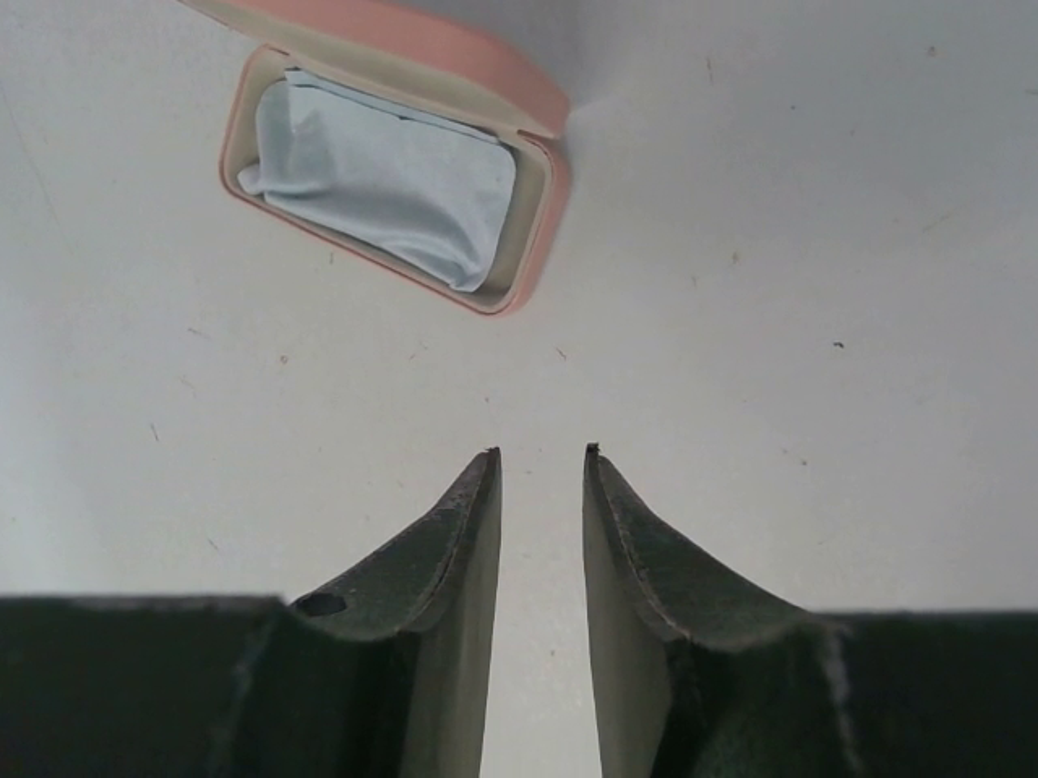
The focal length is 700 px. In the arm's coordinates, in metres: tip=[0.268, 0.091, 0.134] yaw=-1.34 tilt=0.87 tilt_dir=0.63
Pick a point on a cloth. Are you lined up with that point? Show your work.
Cloth: at (381, 170)
Going straight down, the gripper lands at: (681, 402)
Error right in the picture ≈ -0.127 m
Error up in the picture ≈ 0.094 m
Picture right, in the arm's axes = (cos(yaw), sin(yaw)) = (cos(-1.34), sin(-1.34)) = (0.229, -0.973)
Picture up, in the arm's axes = (-sin(yaw), cos(yaw)) = (0.973, 0.229)
Move = error right * picture right + error up * picture up = -0.127 * (0.229, -0.973) + 0.094 * (0.973, 0.229) = (0.062, 0.145) m
Goal = tip + move = (0.268, 0.091) + (0.062, 0.145) = (0.330, 0.236) m
Length of the move = sqrt(0.062^2 + 0.145^2) = 0.158 m
Lined up (within 0.02 m)? 0.158 >= 0.02, so no
